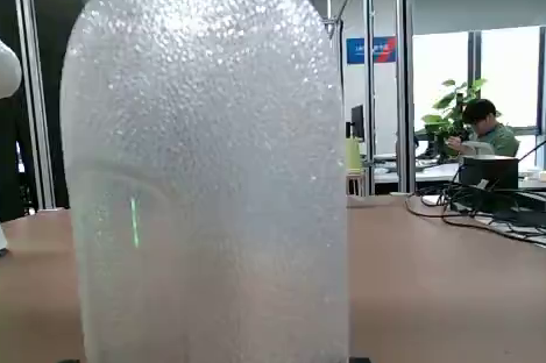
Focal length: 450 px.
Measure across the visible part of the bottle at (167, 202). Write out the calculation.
Actual size ≈ 8.2 cm
Endpoints: (71, 204), (345, 199)
Apparent size = sqrt((345 - 71)^2 + (204 - 199)^2) = 274 px
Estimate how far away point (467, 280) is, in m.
0.553
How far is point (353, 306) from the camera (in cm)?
49.2
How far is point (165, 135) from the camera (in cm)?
11.4
